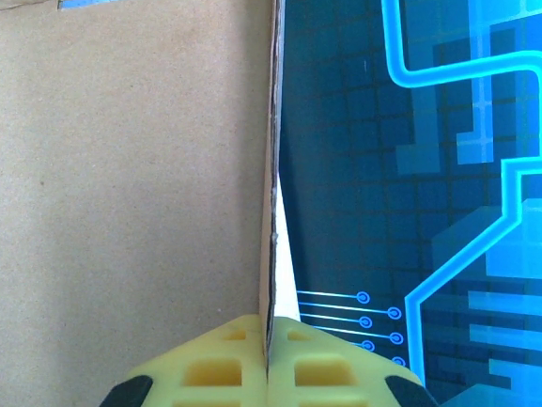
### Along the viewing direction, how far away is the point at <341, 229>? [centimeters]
48.2 cm

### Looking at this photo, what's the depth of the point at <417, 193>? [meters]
0.428 m

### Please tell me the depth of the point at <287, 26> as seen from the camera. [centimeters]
44.2 cm

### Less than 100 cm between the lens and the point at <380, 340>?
yes

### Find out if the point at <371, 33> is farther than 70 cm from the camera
no

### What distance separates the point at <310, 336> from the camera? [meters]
0.079 m

